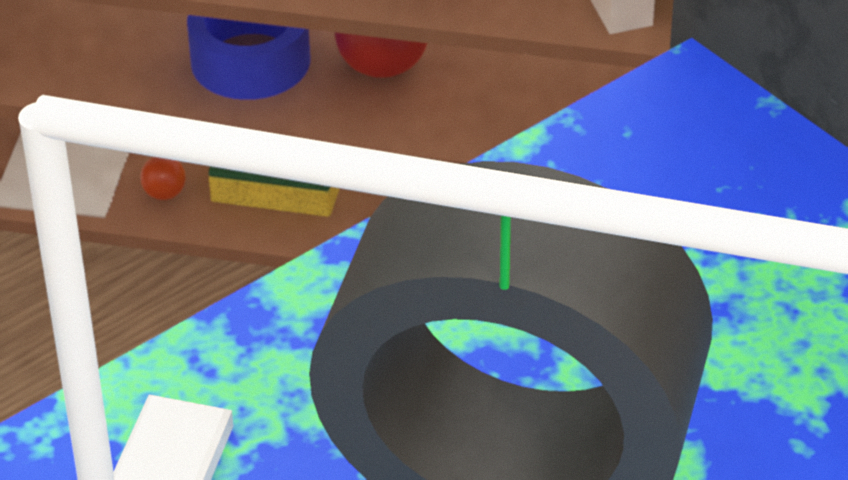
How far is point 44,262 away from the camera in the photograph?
69.4 centimetres

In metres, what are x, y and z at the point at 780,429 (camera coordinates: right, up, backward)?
(0.123, -0.065, -0.856)

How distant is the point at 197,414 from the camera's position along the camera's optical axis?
2.781 ft

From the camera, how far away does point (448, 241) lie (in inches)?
26.59

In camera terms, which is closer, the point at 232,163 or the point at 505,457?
the point at 232,163

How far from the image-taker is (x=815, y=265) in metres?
0.620

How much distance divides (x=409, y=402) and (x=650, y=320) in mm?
92

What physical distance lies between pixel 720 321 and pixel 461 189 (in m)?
0.281

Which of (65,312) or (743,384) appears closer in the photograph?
(65,312)

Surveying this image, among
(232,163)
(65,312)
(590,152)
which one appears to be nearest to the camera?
(232,163)

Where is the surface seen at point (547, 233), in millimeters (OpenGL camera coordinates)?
(34, 2, -675)

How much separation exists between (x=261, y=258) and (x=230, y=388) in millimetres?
1360

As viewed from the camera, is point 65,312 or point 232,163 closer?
point 232,163

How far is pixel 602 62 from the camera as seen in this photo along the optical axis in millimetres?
1996

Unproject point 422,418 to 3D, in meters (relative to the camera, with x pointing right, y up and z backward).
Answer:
(0.000, -0.053, -0.735)

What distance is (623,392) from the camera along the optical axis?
67.6 centimetres

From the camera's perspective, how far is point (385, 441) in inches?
28.30

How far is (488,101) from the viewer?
215.8 centimetres

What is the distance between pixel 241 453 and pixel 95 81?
1367 mm

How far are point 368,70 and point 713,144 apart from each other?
47.42 inches

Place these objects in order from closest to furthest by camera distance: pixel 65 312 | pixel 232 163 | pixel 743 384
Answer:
pixel 232 163 → pixel 65 312 → pixel 743 384

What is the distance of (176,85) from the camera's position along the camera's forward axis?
2.177 meters

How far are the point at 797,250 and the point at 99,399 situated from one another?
0.227m
